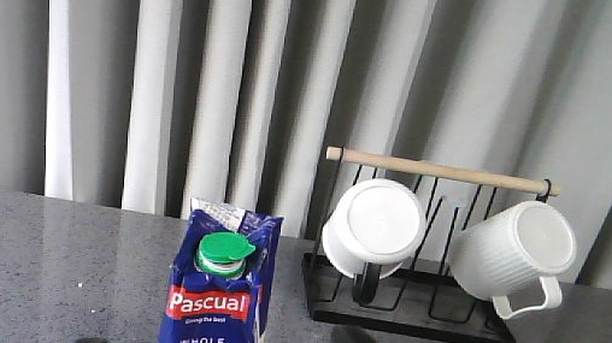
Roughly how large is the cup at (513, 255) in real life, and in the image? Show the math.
Actual size: about 10.1 cm
Opposite edges: (494, 215), (540, 309)
Apparent size = sqrt((540 - 494)^2 + (309 - 215)^2) = 105 px
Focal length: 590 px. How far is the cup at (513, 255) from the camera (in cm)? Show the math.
Depth = focal length * actual size / apparent size = 590 * 10.1 / 105 = 56.8 cm
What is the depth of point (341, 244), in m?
0.60
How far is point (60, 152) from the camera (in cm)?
78.6
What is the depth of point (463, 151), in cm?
75.3
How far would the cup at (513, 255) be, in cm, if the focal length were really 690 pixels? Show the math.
Depth = focal length * actual size / apparent size = 690 * 10.1 / 105 = 66.4 cm
